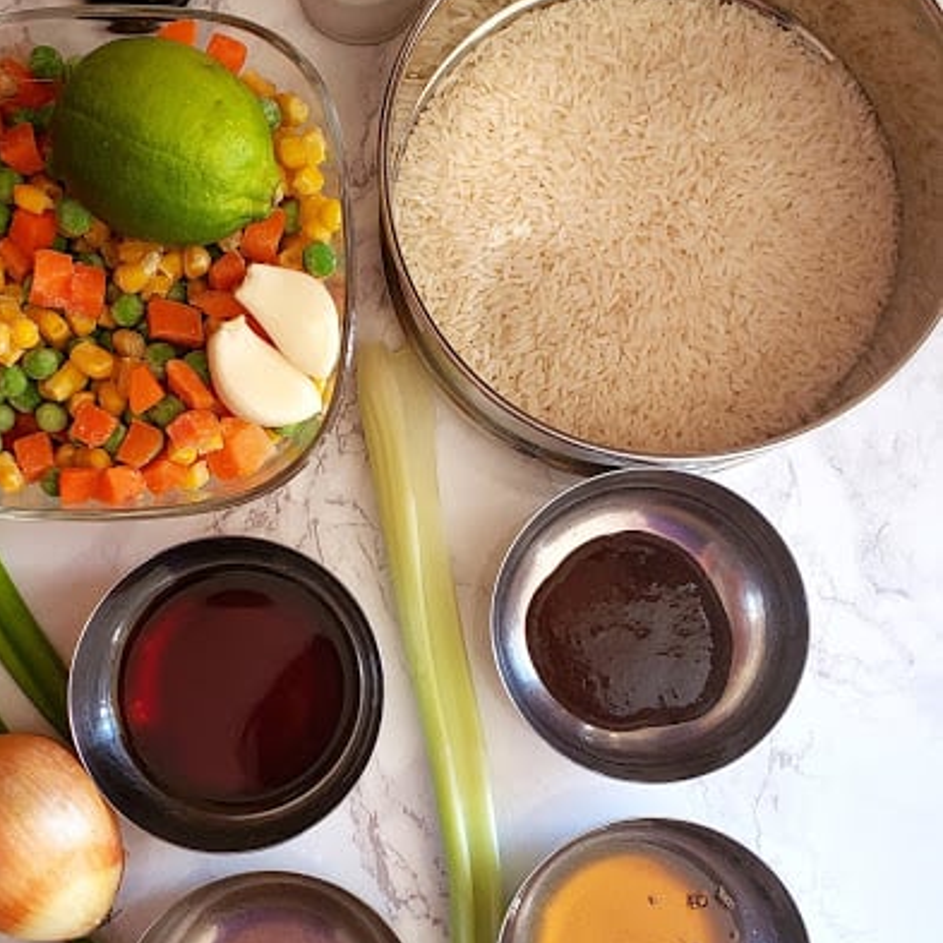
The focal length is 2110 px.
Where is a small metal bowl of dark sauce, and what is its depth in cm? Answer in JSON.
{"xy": [651, 625], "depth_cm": 66.5}
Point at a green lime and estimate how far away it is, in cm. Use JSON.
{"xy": [164, 142], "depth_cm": 58.9}
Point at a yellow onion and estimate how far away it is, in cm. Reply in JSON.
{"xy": [22, 836], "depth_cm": 62.2}
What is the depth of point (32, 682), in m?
0.659
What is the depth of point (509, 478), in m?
0.677
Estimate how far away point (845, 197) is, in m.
0.666
